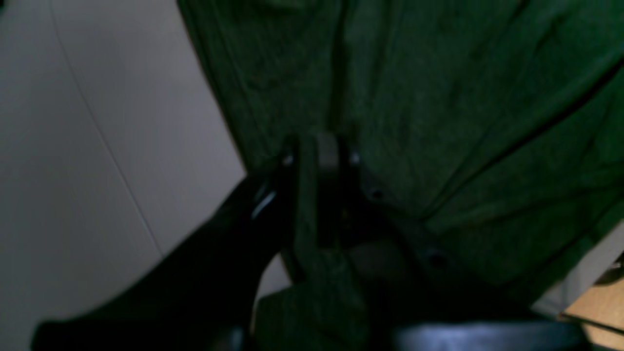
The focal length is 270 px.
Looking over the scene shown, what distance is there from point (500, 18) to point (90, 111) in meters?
0.35

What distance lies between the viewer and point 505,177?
189mm

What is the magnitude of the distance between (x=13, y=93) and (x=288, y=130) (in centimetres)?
25.8

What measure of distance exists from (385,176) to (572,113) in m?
0.15

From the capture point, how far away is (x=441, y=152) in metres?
0.20

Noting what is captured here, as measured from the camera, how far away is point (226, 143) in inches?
8.30

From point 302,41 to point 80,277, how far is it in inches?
10.00

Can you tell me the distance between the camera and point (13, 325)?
196 mm

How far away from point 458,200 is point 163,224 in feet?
0.72

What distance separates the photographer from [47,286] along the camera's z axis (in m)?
0.20

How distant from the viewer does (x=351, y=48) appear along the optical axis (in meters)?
0.21

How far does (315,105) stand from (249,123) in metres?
0.06

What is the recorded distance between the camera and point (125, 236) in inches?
8.00

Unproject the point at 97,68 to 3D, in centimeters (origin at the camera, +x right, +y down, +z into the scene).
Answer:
(-19.4, -9.7, 23.2)

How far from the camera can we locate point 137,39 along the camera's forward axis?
234mm

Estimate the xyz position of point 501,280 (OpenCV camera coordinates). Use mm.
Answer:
(125, 69, 178)

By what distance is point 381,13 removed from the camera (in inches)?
8.63

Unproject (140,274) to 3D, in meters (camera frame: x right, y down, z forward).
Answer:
(-0.133, 0.072, 0.197)
